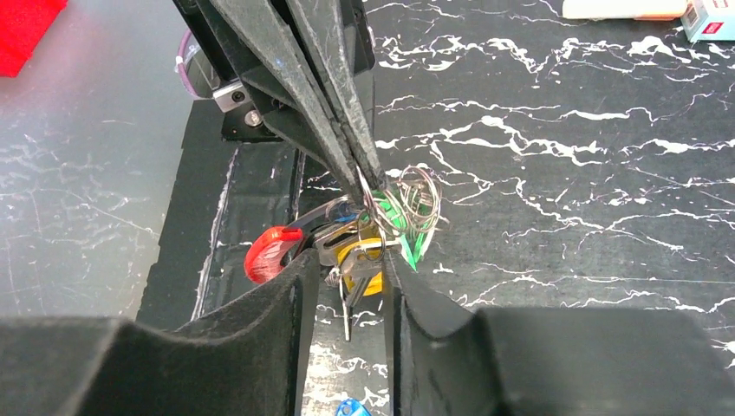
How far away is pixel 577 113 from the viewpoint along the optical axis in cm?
36.4

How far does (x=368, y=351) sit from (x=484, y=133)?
22.7 cm

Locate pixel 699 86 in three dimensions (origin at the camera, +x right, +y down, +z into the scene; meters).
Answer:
(0.326, -0.123, 0.365)

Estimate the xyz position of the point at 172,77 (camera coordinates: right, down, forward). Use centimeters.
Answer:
(-22.7, -15.6, 43.3)

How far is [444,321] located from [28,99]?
580 mm

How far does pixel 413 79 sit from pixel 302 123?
27.4cm

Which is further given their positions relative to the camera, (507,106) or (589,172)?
(507,106)

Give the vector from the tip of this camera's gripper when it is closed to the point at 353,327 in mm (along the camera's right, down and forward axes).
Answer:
(-4, 75, 152)

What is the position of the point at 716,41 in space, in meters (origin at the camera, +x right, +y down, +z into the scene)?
(0.359, -0.176, 0.385)

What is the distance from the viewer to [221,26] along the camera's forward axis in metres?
0.140

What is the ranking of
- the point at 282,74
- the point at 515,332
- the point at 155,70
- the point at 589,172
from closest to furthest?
the point at 515,332, the point at 282,74, the point at 589,172, the point at 155,70

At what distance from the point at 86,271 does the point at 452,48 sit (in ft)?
1.406

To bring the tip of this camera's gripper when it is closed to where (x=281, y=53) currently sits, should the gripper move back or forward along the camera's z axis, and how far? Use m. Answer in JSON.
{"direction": "back", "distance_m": 0.031}

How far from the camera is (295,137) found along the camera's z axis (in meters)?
0.158

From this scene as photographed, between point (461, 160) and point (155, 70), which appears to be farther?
point (155, 70)

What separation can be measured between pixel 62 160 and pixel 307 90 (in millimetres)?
417

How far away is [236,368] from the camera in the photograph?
0.063 meters

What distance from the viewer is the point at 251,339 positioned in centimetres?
7.2

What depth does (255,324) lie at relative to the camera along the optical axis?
75 mm

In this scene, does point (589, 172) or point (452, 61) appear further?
point (452, 61)

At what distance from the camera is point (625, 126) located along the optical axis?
35.4 centimetres

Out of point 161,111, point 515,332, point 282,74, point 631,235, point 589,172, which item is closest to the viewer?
point 515,332

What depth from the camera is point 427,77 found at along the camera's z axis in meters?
0.399

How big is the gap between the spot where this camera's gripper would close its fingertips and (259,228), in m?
0.218

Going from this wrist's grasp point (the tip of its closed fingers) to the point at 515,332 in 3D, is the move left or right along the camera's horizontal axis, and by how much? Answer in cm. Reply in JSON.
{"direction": "right", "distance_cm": 2.2}

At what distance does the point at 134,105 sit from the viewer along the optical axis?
16.61 inches

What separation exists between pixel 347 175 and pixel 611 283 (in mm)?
276
